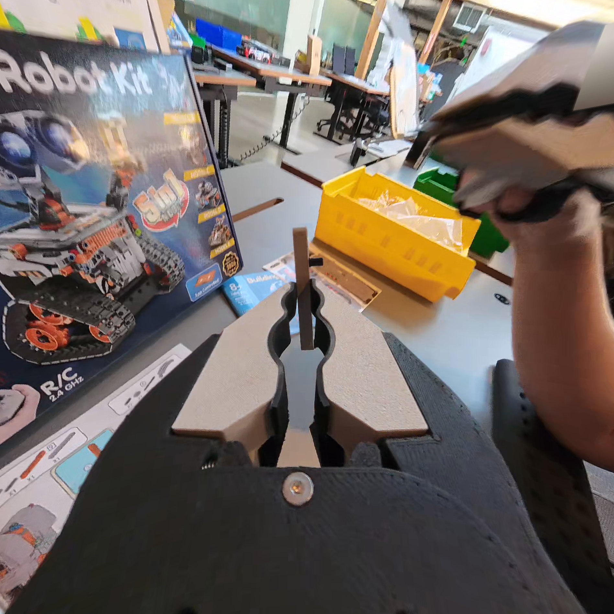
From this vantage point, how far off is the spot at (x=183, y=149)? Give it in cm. 25.8 centimetres.
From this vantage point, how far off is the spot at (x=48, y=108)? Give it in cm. 17.0 centimetres.
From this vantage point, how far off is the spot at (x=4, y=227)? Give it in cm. 16.2 centimetres.
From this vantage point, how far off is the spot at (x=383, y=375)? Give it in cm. 7.9 centimetres.
